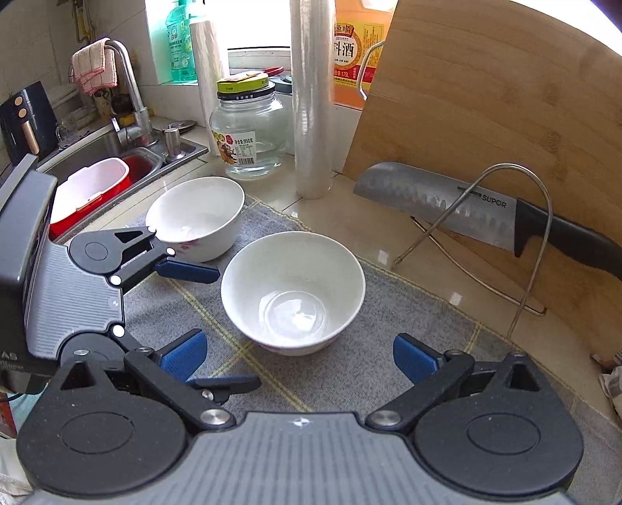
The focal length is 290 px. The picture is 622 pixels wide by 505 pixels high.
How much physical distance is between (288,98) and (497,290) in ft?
1.270

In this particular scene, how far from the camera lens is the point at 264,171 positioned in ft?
1.346

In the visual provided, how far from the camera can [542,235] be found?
0.168 m

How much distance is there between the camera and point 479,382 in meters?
0.073

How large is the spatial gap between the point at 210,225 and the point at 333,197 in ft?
0.537

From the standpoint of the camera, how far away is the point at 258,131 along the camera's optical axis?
1.173ft

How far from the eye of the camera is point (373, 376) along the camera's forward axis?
214 mm

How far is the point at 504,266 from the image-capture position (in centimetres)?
21.0

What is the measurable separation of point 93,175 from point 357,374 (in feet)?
2.138

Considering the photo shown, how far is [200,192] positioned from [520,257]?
0.341 m

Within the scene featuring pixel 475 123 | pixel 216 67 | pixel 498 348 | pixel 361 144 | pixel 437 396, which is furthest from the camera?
pixel 216 67

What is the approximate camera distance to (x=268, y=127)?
1.186 feet

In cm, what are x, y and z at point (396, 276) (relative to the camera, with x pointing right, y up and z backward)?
(9.7, -1.0, -28.0)

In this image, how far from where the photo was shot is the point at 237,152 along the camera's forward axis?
37.7 cm

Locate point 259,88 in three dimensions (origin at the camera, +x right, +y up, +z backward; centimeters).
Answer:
(-5.5, 23.7, -33.2)

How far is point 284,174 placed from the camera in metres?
0.421

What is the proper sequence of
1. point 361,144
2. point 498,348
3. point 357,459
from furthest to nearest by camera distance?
point 361,144 > point 498,348 > point 357,459

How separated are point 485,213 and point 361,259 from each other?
0.444 ft

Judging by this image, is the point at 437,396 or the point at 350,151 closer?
the point at 437,396

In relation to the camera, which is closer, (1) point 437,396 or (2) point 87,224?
(1) point 437,396

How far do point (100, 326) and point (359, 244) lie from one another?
0.855ft

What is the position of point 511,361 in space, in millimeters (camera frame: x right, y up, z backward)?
(68, -31, -72)

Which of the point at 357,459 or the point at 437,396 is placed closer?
the point at 357,459
